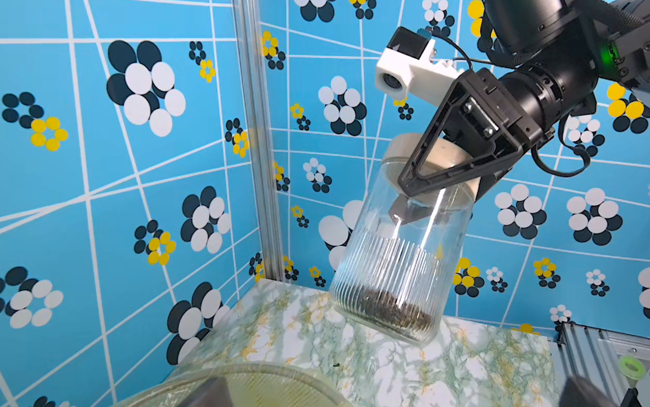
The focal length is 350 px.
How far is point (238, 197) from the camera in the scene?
826 mm

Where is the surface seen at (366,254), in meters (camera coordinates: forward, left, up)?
(0.235, -0.031, -0.032)

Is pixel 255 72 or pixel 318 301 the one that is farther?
pixel 318 301

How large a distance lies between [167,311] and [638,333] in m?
0.95

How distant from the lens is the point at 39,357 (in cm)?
51.0

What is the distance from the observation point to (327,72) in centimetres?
72.3

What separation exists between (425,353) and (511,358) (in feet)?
0.57

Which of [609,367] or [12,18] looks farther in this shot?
[609,367]

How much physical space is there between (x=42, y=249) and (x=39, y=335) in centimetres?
10.3

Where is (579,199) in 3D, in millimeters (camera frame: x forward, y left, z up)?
(599, -500, 8)

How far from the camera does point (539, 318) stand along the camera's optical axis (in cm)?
71.9

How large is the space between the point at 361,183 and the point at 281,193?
0.21 metres

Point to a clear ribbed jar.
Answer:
(403, 257)

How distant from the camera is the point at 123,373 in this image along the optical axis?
0.62 m

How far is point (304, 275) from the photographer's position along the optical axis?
0.96 meters

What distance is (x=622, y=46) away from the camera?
8.48 inches

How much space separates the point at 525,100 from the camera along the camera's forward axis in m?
0.24
